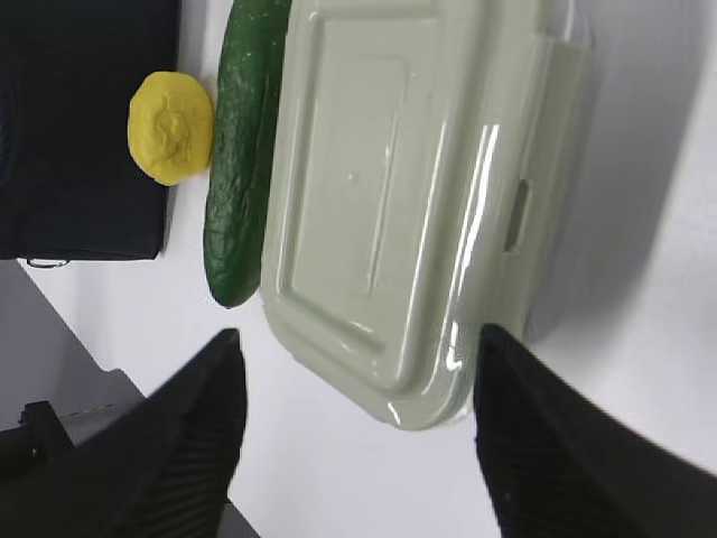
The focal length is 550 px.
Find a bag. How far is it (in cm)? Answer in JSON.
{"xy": [78, 201], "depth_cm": 36.6}
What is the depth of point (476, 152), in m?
0.14
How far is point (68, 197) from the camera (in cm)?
36.1
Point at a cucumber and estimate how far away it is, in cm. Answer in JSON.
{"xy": [254, 38], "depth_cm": 24.8}
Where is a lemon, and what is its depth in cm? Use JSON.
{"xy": [170, 129], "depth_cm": 33.0}
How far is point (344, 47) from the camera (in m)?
0.17
